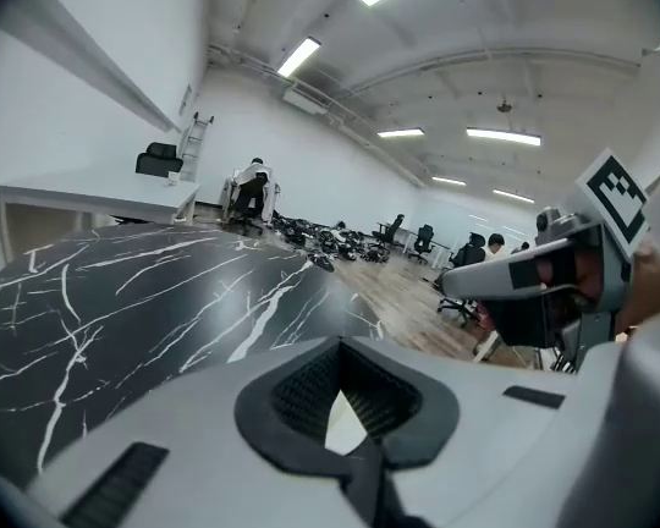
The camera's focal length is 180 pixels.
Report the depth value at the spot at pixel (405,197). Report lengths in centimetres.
Estimated at 615.8 centimetres.

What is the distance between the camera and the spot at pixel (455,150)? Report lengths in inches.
Its depth is about 161.5 inches.

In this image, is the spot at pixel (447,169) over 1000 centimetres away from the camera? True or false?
False.

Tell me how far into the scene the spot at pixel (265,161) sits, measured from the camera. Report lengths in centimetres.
367.5 centimetres from the camera.

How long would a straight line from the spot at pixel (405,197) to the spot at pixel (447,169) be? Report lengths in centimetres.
Approximately 187.9 centimetres.

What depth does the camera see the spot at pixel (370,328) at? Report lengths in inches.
I'd estimate 14.5 inches.

